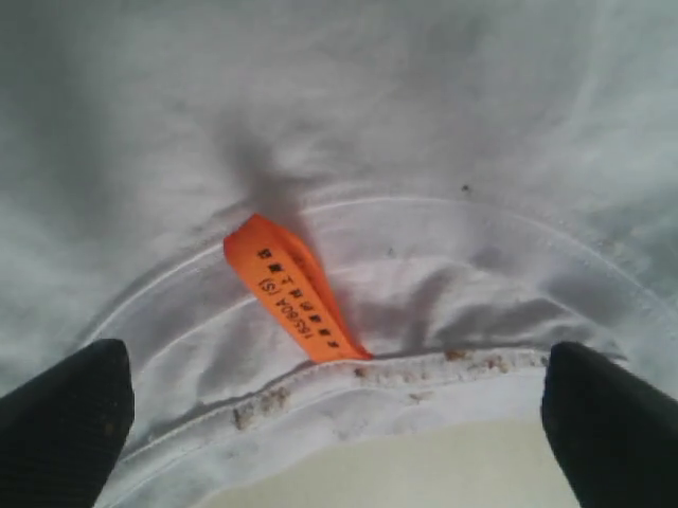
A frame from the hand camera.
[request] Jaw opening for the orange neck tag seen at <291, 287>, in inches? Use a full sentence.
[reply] The orange neck tag seen at <291, 287> is approximately 0.6 in in width.
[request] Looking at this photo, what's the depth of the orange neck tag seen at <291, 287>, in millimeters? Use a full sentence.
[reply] The orange neck tag seen at <291, 287> appears at a camera distance of 126 mm.
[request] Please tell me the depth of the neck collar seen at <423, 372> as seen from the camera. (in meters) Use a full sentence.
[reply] The neck collar seen at <423, 372> lies at roughly 0.142 m from the camera.
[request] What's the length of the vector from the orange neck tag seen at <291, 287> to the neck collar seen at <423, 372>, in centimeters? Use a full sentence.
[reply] The direct distance between the orange neck tag seen at <291, 287> and the neck collar seen at <423, 372> works out to 4.5 cm.
